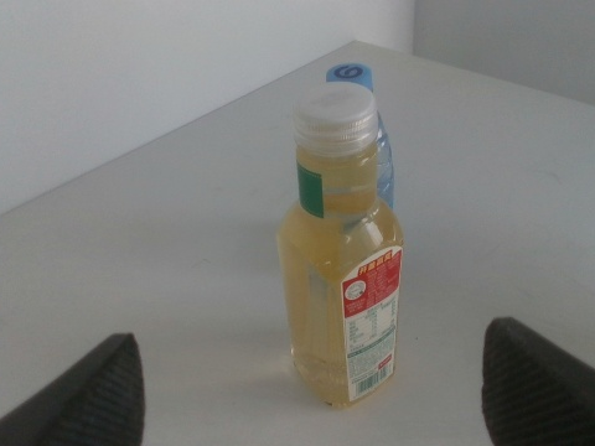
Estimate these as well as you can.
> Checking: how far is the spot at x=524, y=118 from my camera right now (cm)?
The camera is 64 centimetres from the spot at x=524, y=118.
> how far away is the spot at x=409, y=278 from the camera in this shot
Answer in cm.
45 centimetres from the camera.
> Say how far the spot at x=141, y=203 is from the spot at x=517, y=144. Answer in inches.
~16 inches
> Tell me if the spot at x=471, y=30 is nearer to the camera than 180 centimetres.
Yep
